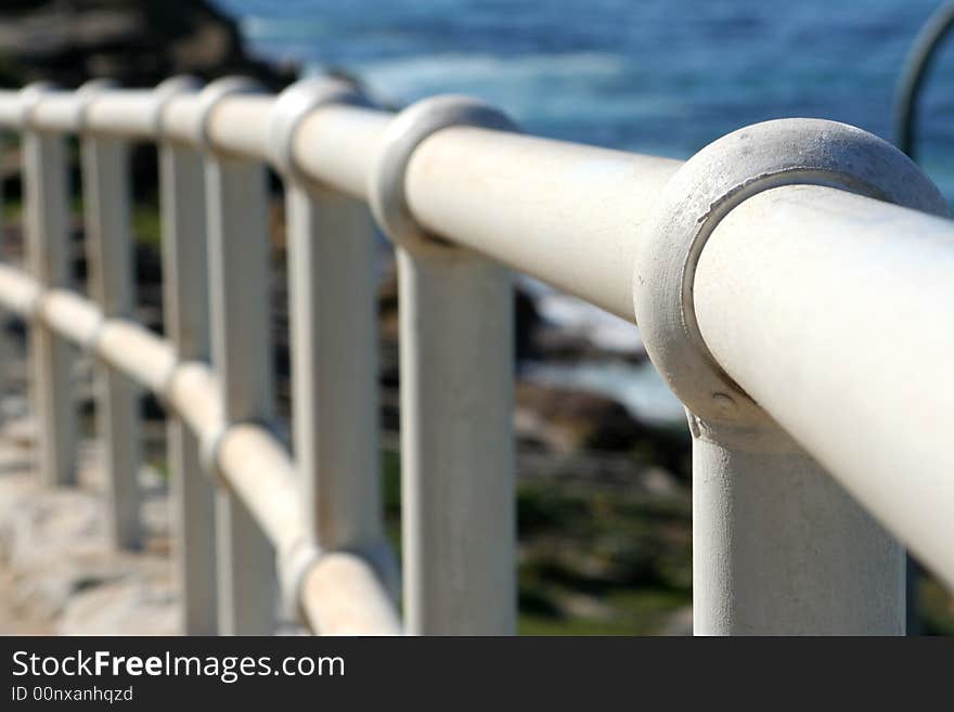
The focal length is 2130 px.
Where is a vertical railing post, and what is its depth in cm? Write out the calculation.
Pixel: (190, 346)
Edge pixels: (177, 81), (198, 632)
Size in pixels = √((198 - 177)² + (632 - 81)²) = 551 px
Actual size ≈ 95.0 cm
Depth = focal length × actual size / size in pixels = 2130 × 95.0 / 551 = 367.2 cm
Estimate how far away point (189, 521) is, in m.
3.637
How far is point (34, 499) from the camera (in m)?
4.555
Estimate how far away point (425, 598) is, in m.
2.220
